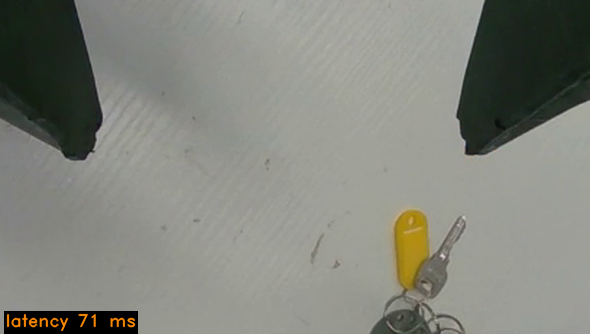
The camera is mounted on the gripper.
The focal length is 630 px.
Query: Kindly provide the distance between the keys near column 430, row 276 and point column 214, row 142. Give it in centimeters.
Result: 16.0
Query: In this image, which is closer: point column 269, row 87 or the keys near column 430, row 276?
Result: point column 269, row 87
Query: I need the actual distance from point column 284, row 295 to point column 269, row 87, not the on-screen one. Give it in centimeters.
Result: 11.2
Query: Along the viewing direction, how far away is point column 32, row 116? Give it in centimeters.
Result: 11.3
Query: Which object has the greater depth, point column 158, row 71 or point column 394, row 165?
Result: point column 394, row 165
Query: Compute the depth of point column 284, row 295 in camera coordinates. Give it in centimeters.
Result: 33.8
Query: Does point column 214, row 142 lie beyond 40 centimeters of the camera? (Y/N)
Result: N.
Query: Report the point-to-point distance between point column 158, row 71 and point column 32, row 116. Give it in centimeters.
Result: 18.9
